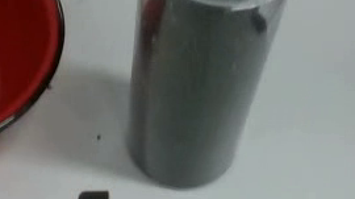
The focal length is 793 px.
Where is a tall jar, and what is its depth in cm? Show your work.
Location: (209, 33)
Edges: (137, 16), (272, 39)
Size in pixels = sqrt((272 - 137)^2 + (39 - 16)^2) = 137 px
Real size ≈ 5.9 cm
Depth = focal length * real size / size in pixels = 793 * 5.9 / 137 = 34.2 cm
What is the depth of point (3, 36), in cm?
47.1
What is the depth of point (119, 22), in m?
0.506
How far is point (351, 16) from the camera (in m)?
0.521
